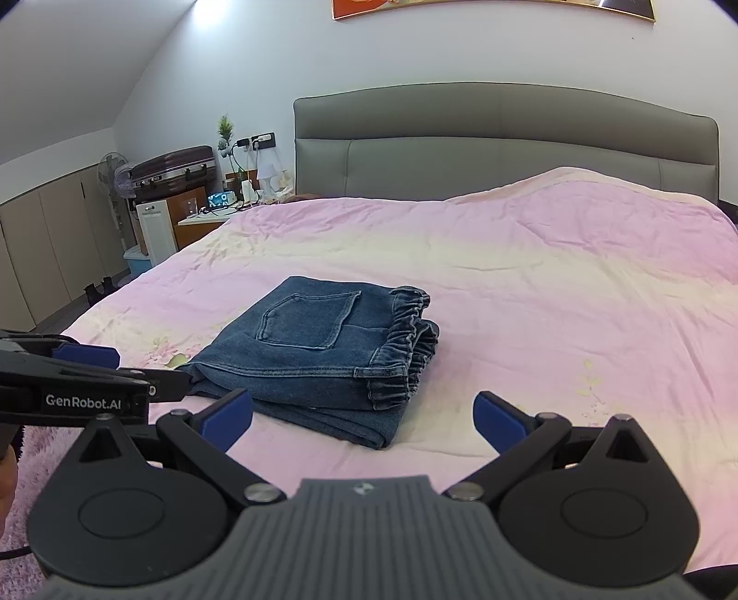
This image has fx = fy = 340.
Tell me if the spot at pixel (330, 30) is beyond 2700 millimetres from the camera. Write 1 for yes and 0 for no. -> 0
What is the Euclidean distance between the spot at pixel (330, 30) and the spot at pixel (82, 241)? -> 2999 millimetres
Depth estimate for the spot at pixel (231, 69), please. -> 1701 millimetres
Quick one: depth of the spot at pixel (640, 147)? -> 831 millimetres
